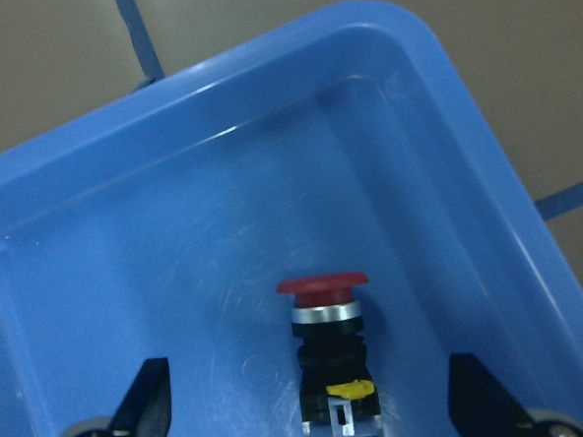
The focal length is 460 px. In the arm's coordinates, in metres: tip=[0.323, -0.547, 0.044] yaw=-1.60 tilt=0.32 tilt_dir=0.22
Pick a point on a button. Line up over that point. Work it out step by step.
Button: at (327, 332)
Spot straight below the gripper: (306, 358)
Error right in the picture ≈ 0.009 m
Error up in the picture ≈ 0.010 m
Picture right, in the arm's axes = (cos(yaw), sin(yaw)) = (cos(-1.60), sin(-1.60)) = (-0.029, -1.000)
Picture up, in the arm's axes = (-sin(yaw), cos(yaw)) = (1.000, -0.029)
Move = error right · picture right + error up · picture up = 0.009 · (-0.029, -1.000) + 0.010 · (1.000, -0.029) = (0.010, -0.009) m
New position = tip + move = (0.323, -0.547) + (0.010, -0.009) = (0.333, -0.556) m
Distance to move = √(0.010² + (-0.009)²) = 0.013 m
Lined up before moving (within 0.02 m)? 0.013 < 0.02, so yes
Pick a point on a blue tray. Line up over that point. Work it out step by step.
Blue tray: at (199, 93)
Spot straight below the gripper: (306, 358)
Error right in the picture ≈ -0.044 m
Error up in the picture ≈ 0.113 m
Picture right, in the arm's axes = (cos(yaw), sin(yaw)) = (cos(-1.60), sin(-1.60)) = (-0.029, -1.000)
Picture up, in the arm's axes = (-sin(yaw), cos(yaw)) = (1.000, -0.029)
Move = error right · picture right + error up · picture up = -0.044 · (-0.029, -1.000) + 0.113 · (1.000, -0.029) = (0.114, 0.041) m
New position = tip + move = (0.323, -0.547) + (0.114, 0.041) = (0.437, -0.506) m
Distance to move = √(0.114² + 0.041²) = 0.121 m
Lined up before moving (within 0.02 m)? 0.121 ≥ 0.02, so no
